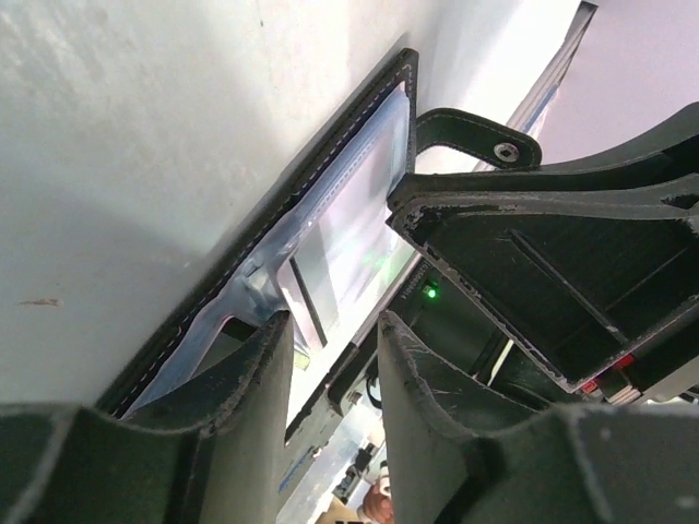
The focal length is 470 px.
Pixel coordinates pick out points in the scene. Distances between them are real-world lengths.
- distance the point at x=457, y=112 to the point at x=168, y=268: 12.7 cm
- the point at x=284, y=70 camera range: 9.5 cm
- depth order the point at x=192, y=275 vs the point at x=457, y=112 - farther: The point at x=457, y=112
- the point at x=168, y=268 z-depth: 9.6 cm
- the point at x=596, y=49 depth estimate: 45.9 cm
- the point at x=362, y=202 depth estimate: 15.3 cm
